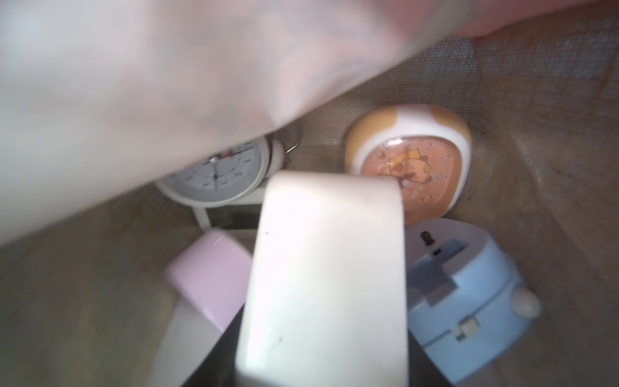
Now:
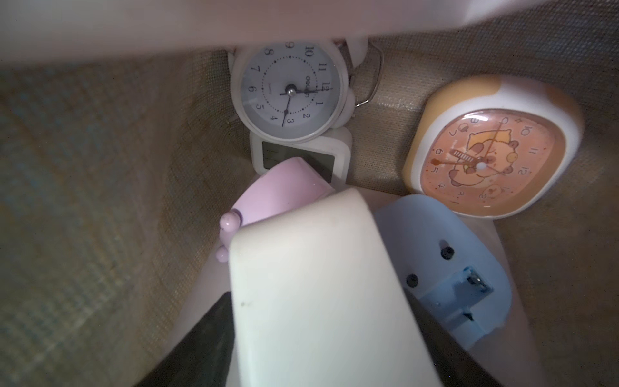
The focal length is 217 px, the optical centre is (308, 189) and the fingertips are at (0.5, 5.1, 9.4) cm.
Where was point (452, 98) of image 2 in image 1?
[365, 133]
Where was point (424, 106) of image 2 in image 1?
[346, 141]
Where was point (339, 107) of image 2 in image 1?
[265, 160]
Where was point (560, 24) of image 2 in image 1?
[427, 56]
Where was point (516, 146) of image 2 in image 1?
[427, 159]
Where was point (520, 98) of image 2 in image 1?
[414, 124]
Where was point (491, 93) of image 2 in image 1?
[392, 124]
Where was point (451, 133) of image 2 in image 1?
[373, 161]
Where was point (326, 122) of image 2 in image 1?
[259, 177]
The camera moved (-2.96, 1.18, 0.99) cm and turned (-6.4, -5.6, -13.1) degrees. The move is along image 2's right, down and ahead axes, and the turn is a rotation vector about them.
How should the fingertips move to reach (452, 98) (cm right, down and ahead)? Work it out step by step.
Same point in image 1: (365, 133)
Lens distortion: small
With the camera's turn undone = (365, 133) rotated by (6.4, 5.6, 13.1) degrees = (406, 122)
Disparity in x = 406 − 452 = -46 px
Pixels from centre = 406 − 308 = 98 px
Depth = (focal length × move right − pixels from centre × move ahead) / disparity = (217 × (-2.96) − 98 × 0.99) / (-46) = (-642.32 − 97.02) / (-46) = -739.34 / (-46) = 16.1 cm
Right of the camera ≈ 10.7 cm
Down from the camera ≈ -6.2 cm
From the fingertips = (right, down, depth) − fingertips = (10.7, -6.2, 16.1) − (0.5, 5.1, 9.4) = (10.2, -11.3, 6.7) cm
If I closed now, would that point be between the fingertips? no
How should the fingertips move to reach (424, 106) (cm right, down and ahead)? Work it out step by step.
Same point in image 1: (346, 141)
Lens distortion: small
With the camera's turn undone = (346, 141) rotated by (6.4, 5.6, 13.1) degrees = (383, 127)
Disparity in x = 383 − 424 = -41 px
Pixels from centre = 383 − 308 = 75 px
Depth = (focal length × move right − pixels from centre × move ahead) / disparity = (217 × (-2.96) − 75 × 0.99) / (-41) = (-642.32 − 74.25) / (-41) = -716.57 / (-41) = 17.5 cm
Right of the camera ≈ 9.4 cm
Down from the camera ≈ -6.2 cm
From the fingertips = (right, down, depth) − fingertips = (9.4, -6.2, 17.5) − (0.5, 5.1, 9.4) = (8.9, -11.3, 8.1) cm
If I closed now, would that point be between the fingertips? no
